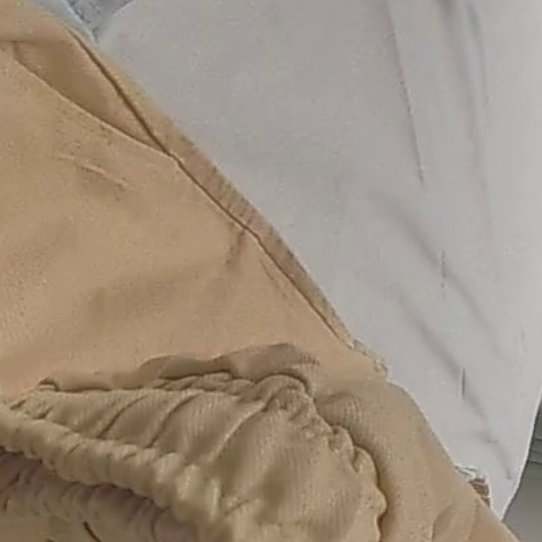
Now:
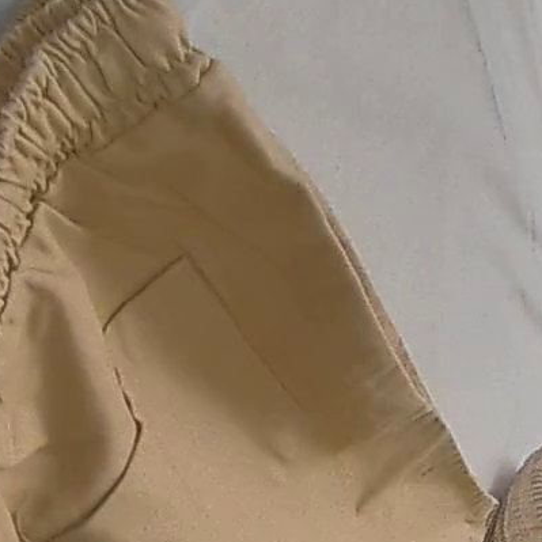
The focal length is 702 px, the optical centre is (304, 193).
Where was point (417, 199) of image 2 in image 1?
[308, 235]
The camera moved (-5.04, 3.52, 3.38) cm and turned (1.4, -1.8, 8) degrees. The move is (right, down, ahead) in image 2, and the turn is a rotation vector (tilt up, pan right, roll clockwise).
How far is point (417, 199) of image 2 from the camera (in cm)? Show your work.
In image 1: (308, 235)
Lens distortion: small
Without the rotation = (308, 235) rotated by (-1.4, 1.8, -8) degrees = (337, 250)
Disparity in x = 337 - 417 = -80 px
Pixels from centre = 337 - 304 = 33 px
Depth = (focal length · move right - pixels from centre · move ahead) / disparity = (702 · (-5.04) - 33 · 3.38) / (-80) = (-3538.08 - 111.54) / (-80) = -3649.62 / (-80) = 45.6 cm
